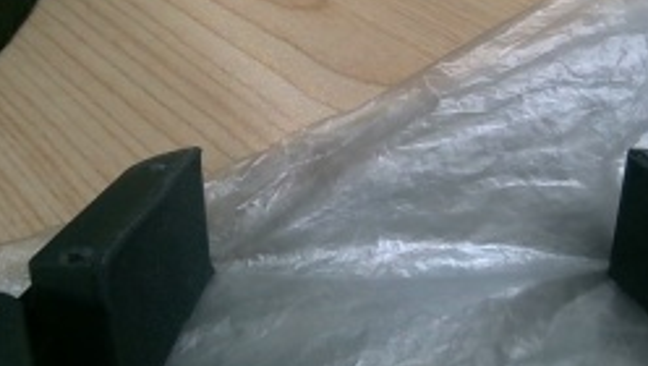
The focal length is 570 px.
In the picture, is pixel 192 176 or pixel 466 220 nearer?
pixel 192 176

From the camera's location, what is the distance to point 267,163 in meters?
0.115

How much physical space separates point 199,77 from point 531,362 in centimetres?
8.7

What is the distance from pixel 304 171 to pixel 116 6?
6.4 centimetres

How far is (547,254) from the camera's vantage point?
10.2 centimetres

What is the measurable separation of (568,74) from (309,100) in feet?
0.185

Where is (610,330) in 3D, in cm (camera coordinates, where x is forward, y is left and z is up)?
(8.3, -4.3, -2.2)

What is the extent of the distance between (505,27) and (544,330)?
68 mm

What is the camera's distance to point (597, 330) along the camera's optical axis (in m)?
0.086

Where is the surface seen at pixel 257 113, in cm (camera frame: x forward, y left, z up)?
(12.0, 1.4, 1.5)

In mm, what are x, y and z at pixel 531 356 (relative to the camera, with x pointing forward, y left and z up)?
(93, -34, -28)

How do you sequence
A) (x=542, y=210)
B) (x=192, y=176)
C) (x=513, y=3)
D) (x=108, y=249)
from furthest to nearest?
(x=513, y=3)
(x=542, y=210)
(x=192, y=176)
(x=108, y=249)

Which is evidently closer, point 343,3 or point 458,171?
point 458,171

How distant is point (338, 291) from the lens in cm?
10.2

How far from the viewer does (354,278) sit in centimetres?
10.3

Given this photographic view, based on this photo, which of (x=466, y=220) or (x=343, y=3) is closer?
(x=466, y=220)

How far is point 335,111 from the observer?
119 mm

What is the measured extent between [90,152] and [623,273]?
10.1cm

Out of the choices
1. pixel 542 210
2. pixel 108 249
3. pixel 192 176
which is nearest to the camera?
pixel 108 249

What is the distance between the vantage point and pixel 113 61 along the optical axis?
5.06 inches

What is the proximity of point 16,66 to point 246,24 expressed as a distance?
0.169 ft

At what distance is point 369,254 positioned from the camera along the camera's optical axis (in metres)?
0.104

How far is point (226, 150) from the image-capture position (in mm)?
117
